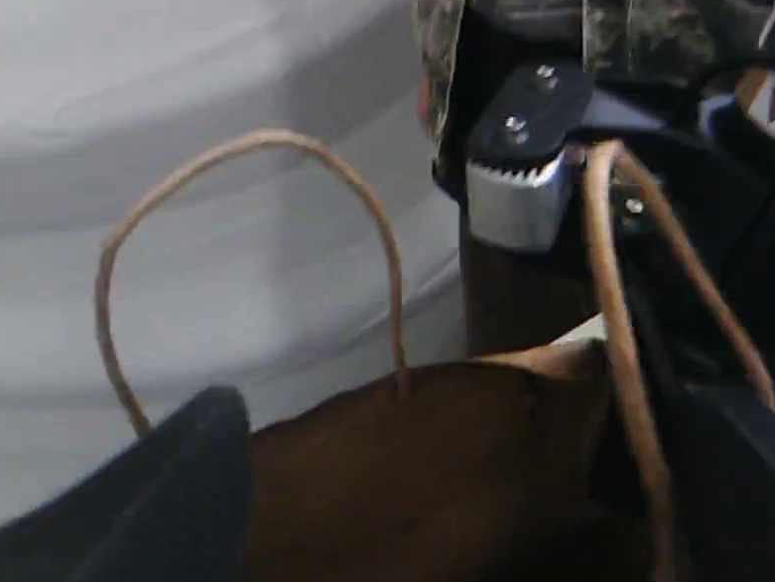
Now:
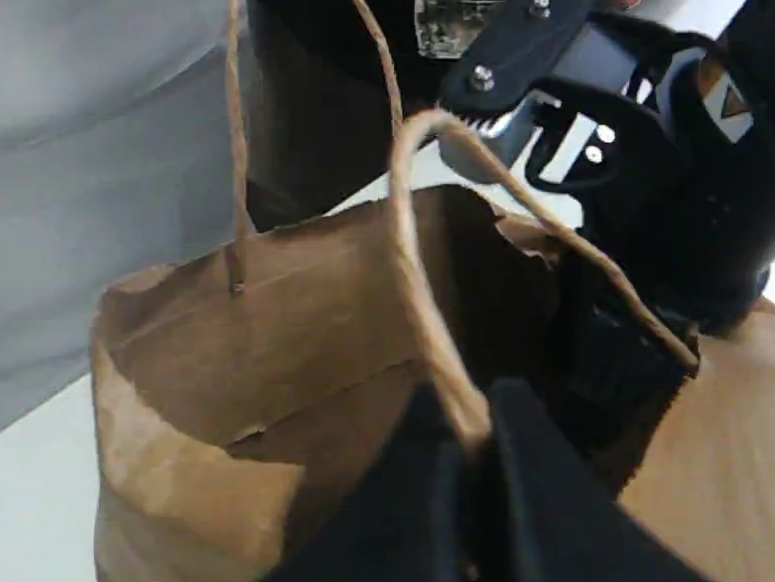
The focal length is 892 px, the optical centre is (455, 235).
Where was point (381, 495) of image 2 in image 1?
on the gripper
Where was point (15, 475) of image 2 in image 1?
out of view
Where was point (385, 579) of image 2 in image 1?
on the gripper
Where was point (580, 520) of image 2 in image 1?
on the gripper
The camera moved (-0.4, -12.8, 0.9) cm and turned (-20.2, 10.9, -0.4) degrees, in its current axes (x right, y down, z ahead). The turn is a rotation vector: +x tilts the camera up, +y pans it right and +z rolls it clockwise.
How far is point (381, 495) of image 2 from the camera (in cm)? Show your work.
In image 1: it moves with the camera, so can't triangulate
Depth ≈ 8.7 cm
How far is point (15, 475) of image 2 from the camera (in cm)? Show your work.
In image 1: out of view, so can't triangulate
Depth ≈ 53.8 cm
